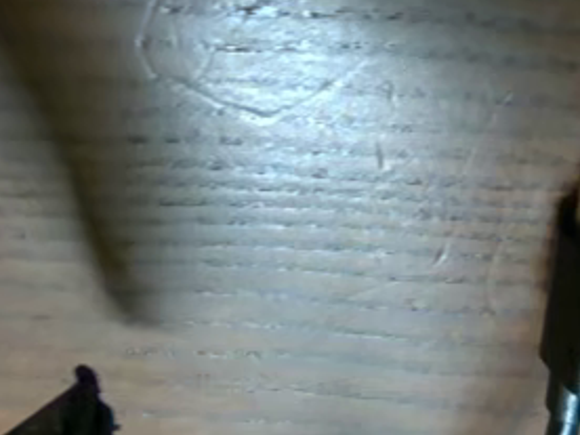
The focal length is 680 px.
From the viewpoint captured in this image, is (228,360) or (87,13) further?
(228,360)

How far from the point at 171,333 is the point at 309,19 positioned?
0.059m

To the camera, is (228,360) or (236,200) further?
(228,360)

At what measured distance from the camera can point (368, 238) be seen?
0.300ft

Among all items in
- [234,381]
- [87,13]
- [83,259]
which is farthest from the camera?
[234,381]

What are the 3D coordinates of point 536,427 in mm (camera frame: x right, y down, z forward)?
(46, 39, 126)

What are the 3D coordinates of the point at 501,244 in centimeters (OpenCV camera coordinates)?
(2.9, 0.4, 9.1)

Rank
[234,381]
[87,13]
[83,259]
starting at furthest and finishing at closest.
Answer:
[234,381]
[83,259]
[87,13]

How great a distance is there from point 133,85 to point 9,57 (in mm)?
13

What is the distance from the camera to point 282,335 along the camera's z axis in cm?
10.8

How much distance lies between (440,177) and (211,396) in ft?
0.203

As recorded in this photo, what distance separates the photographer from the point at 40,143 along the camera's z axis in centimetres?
8.3

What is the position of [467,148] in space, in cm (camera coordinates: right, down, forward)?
(2.1, -0.8, 7.9)

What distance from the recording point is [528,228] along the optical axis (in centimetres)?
8.8

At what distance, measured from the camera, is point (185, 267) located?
0.322 ft

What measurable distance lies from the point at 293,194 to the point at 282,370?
1.61 inches

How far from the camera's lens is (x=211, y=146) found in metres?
0.082

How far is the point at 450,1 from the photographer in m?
0.066

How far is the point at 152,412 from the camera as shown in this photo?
5.00 inches

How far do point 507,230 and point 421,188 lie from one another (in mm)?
14

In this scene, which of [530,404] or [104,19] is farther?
[530,404]

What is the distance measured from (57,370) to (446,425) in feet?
0.227

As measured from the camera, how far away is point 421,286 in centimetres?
9.8
